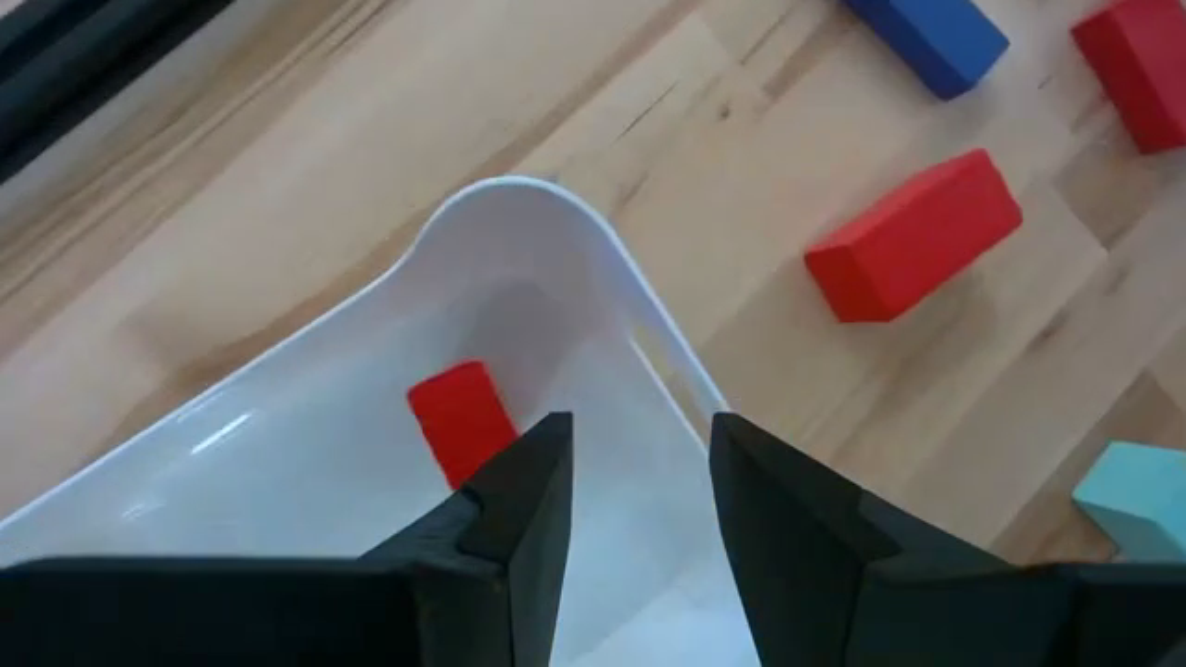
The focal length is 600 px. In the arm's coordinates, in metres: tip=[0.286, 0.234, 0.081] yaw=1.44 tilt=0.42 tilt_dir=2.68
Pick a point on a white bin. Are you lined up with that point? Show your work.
White bin: pixel (286, 469)
Where the gripper would land: (587, 409)
Error right in the image ~ -0.097 m
Error up in the image ~ -0.018 m
Image right, in the arm's axes = (cos(yaw), sin(yaw)) = (cos(1.44), sin(1.44)) = (0.130, 0.991)
Image up, in the arm's axes = (-sin(yaw), cos(yaw)) = (-0.991, 0.130)
Move = error right * image right + error up * image up = -0.097 * (0.130, 0.991) + (-0.018) * (-0.991, 0.130) = (0.005, -0.098) m
Target = tip + move = (0.286, 0.234) + (0.005, -0.098) = (0.291, 0.136) m
Distance to move = sqrt(0.005**2 + (-0.098)**2) = 0.098 m
Lined up (within 0.02 m)? 0.098 >= 0.02, so no
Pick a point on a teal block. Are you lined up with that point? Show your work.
Teal block: pixel (1131, 493)
Where the gripper would land: (587, 409)
Error right in the image ~ 0.199 m
Error up in the image ~ -0.032 m
Image right, in the arm's axes = (cos(yaw), sin(yaw)) = (cos(1.44), sin(1.44)) = (0.130, 0.991)
Image up, in the arm's axes = (-sin(yaw), cos(yaw)) = (-0.991, 0.130)
Move = error right * image right + error up * image up = 0.199 * (0.130, 0.991) + (-0.032) * (-0.991, 0.130) = (0.058, 0.193) m
Target = tip + move = (0.286, 0.234) + (0.058, 0.193) = (0.344, 0.427) m
Distance to move = sqrt(0.058**2 + 0.193**2) = 0.202 m
Lined up (within 0.02 m)? 0.202 >= 0.02, so no
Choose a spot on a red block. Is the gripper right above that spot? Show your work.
Red block: pixel (892, 256)
Where the gripper would land: (587, 409)
Error right in the image ~ 0.094 m
Error up in the image ~ 0.050 m
Image right, in the arm's axes = (cos(yaw), sin(yaw)) = (cos(1.44), sin(1.44)) = (0.130, 0.991)
Image up, in the arm's axes = (-sin(yaw), cos(yaw)) = (-0.991, 0.130)
Move = error right * image right + error up * image up = 0.094 * (0.130, 0.991) + 0.050 * (-0.991, 0.130) = (-0.037, 0.100) m
Target = tip + move = (0.286, 0.234) + (-0.037, 0.100) = (0.249, 0.334) m
Distance to move = sqrt((-0.037)**2 + 0.100**2) = 0.107 m
Lined up (within 0.02 m)? 0.107 >= 0.02, so no
